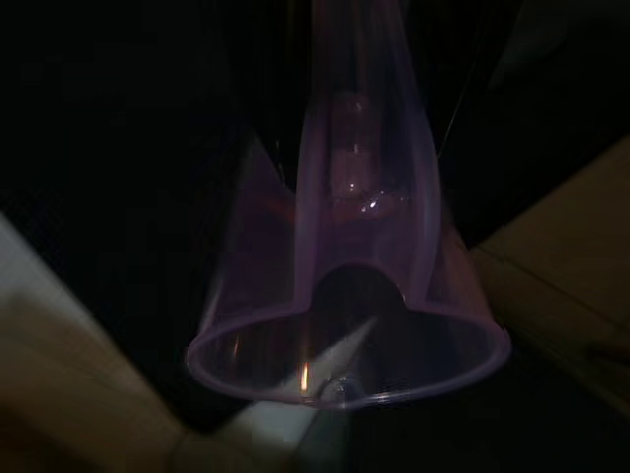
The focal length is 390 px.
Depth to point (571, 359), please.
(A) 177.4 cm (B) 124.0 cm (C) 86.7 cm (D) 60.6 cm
C
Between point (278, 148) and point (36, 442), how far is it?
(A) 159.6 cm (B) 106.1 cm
B
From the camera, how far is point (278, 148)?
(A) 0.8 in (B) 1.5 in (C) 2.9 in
C
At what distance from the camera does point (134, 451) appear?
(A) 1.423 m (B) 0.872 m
B
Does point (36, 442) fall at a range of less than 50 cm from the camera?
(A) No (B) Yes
A
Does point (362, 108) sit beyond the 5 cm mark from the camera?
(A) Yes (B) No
A
